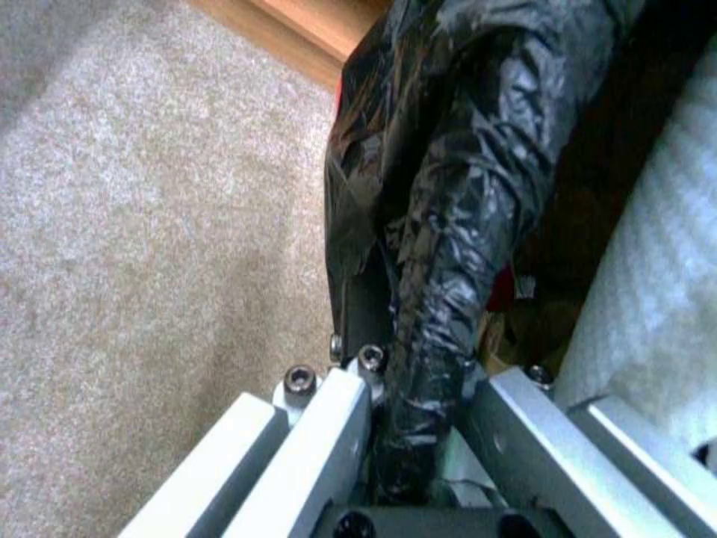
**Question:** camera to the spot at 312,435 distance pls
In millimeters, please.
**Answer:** The spot at 312,435 appears at a camera distance of 76mm.

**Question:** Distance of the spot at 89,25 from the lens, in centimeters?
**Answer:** In this image, the depth of the spot at 89,25 is roughly 48.3cm.

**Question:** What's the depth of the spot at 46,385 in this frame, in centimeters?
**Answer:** Measured from the camera, the spot at 46,385 is 31.2cm away.

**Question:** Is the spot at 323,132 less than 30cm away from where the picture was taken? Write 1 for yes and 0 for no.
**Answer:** 0

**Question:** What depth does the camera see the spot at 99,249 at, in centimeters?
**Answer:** The spot at 99,249 is at a depth of 37.8cm.

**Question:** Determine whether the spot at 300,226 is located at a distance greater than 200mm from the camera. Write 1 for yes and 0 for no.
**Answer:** 1

